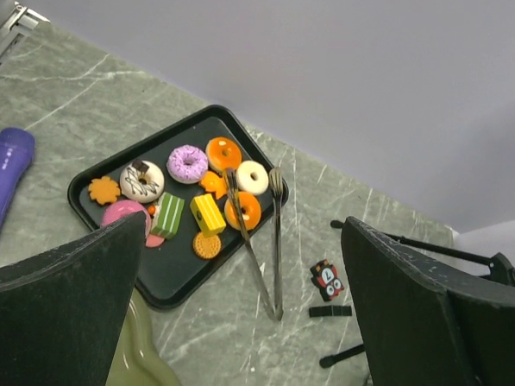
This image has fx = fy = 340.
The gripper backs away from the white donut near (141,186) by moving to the right.
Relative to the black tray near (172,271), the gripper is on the right.
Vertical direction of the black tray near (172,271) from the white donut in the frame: down
